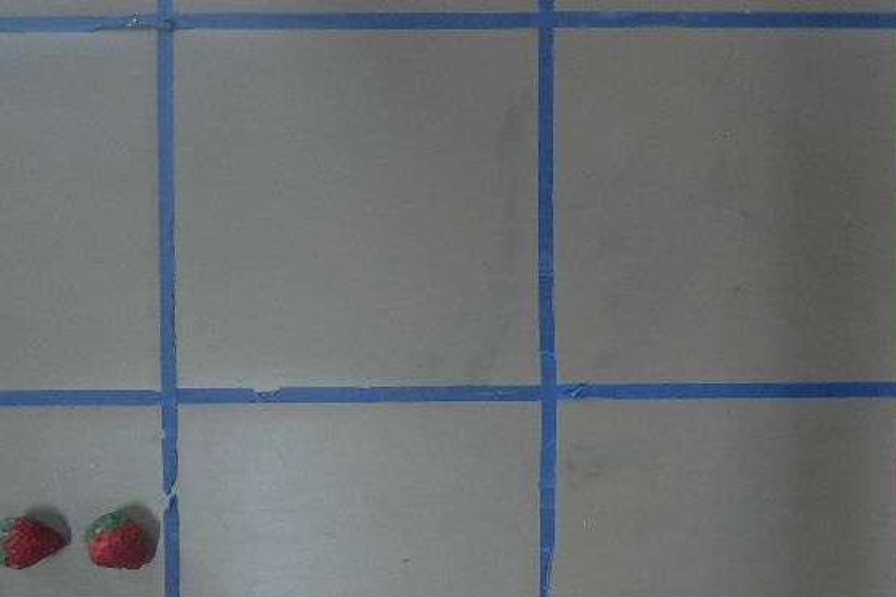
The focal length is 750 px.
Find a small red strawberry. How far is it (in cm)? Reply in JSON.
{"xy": [26, 541], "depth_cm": 46.1}
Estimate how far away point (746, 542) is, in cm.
49.6
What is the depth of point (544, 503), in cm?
49.2
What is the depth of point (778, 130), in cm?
48.5
